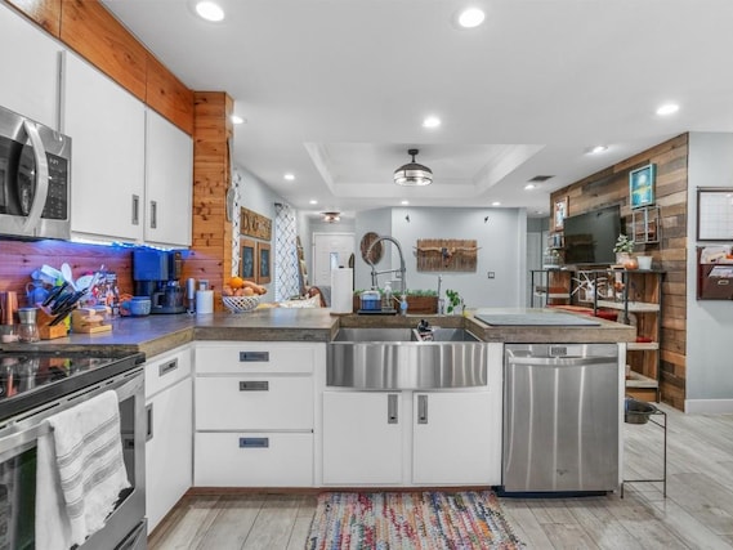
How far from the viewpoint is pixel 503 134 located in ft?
12.2

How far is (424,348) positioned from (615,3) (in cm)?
186

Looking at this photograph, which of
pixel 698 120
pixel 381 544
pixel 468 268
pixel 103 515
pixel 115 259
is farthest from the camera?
pixel 468 268

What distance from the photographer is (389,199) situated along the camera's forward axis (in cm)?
692

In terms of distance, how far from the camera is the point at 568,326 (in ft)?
6.81

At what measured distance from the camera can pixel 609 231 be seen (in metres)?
4.61

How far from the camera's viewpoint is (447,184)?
22.5ft

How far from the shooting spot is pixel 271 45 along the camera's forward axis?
228 cm

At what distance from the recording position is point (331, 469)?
2114mm

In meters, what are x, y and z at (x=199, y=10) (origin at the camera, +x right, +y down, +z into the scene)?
(-0.81, -1.28, 2.00)

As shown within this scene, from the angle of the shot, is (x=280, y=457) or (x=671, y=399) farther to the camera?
(x=671, y=399)

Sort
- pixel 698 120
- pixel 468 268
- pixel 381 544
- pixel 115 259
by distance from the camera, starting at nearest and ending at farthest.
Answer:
pixel 381 544 < pixel 115 259 < pixel 698 120 < pixel 468 268

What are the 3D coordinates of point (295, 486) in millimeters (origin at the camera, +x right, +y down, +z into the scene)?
(-362, 1087, 2113)

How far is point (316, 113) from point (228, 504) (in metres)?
2.73

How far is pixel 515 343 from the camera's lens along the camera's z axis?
6.84ft

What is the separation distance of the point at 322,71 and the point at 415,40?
2.16 feet

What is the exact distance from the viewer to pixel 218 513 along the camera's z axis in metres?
2.04

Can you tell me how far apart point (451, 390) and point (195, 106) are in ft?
8.28

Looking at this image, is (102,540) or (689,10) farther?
(689,10)

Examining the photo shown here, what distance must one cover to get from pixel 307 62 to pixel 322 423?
2073mm

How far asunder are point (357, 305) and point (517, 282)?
580cm

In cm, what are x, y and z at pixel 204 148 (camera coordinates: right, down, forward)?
(-111, -87, 285)

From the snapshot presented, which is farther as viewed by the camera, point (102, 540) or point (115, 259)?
point (115, 259)
